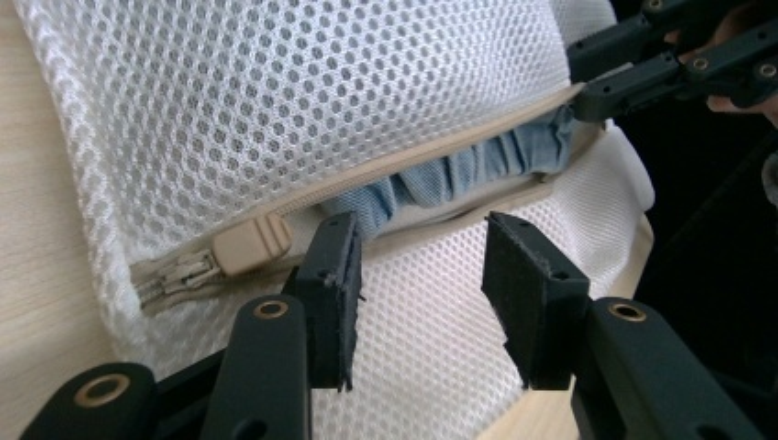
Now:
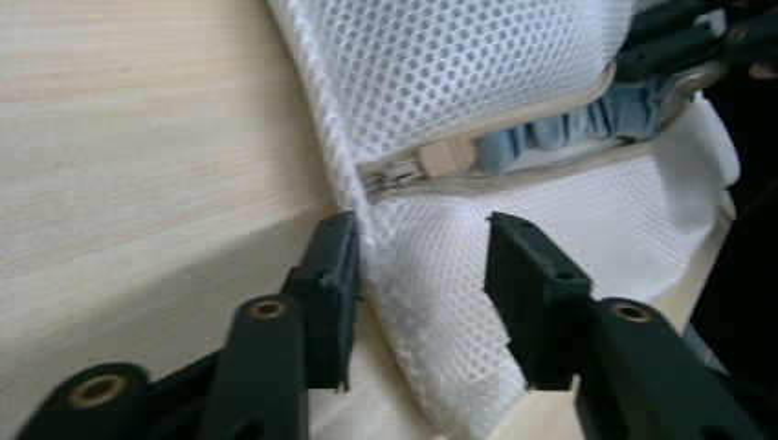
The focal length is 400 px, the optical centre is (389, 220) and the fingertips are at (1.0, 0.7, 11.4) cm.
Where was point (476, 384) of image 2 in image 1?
out of view
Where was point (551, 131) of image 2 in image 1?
[427, 183]
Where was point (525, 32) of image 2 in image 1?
[382, 68]
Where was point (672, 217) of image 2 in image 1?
[582, 259]
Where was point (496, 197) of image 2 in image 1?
[367, 265]
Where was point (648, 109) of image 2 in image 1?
[559, 142]
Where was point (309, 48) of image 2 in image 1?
[74, 112]
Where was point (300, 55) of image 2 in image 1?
[62, 122]
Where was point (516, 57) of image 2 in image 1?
[370, 99]
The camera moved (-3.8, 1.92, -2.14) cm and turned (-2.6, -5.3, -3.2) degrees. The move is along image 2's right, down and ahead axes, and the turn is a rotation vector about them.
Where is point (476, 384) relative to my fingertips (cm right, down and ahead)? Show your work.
In image 1: out of view, so can't triangulate
Estimated depth: about 11.0 cm
Right of the camera = (x - centre x) * depth / focal length = (476 - 389) * 11.0 / 400 = 2.4 cm
Down from the camera = (y - centre y) * depth / focal length = (384 - 220) * 11.0 / 400 = 4.5 cm
Offset = (right, down, depth) - fingertips = (2.4, 4.5, 11.0) - (1.0, 0.7, 11.4) = (1.4, 3.8, -0.4) cm
Would closing now pinch that exact spot? no
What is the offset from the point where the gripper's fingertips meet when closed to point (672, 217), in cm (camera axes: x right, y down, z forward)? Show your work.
In image 1: (582, 259)
Lens distortion: small
Corrected for the turn = (582, 259) rotated by (2.6, 5.3, 3.2) degrees = (627, 255)
Parallax in x = 627 - 672 = -45 px
Pixels from centre = 627 - 389 = 238 px
Depth = (focal length * move right - pixels from centre * move ahead) / parallax = (400 * (-3.8) - 238 * (-2.14)) / (-45) = (-1520 - (-509.32)) / (-45) = -1010.68 / (-45) = 22.5 cm
Right of the camera: about 16.2 cm
Down from the camera: about -0.2 cm
Offset = (right, down, depth) - fingertips = (16.2, -0.2, 22.5) - (1.0, 0.7, 11.4) = (15.2, -0.9, 11.1) cm
Would closing now pinch that exact spot? no
